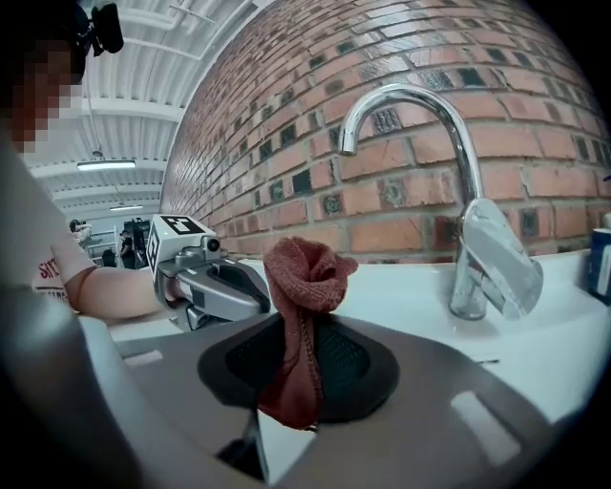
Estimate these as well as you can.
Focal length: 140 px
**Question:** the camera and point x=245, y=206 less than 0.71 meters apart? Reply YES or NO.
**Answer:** YES

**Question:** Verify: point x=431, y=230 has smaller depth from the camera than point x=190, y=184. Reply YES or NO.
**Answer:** YES

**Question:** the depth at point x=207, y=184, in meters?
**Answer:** about 0.584 meters

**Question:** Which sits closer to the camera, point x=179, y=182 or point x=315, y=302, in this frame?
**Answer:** point x=315, y=302

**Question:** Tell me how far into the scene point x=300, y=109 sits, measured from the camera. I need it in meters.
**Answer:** about 0.256 meters

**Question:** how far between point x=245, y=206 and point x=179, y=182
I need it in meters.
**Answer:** about 1.239 meters

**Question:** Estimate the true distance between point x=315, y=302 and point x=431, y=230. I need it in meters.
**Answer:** about 0.204 meters

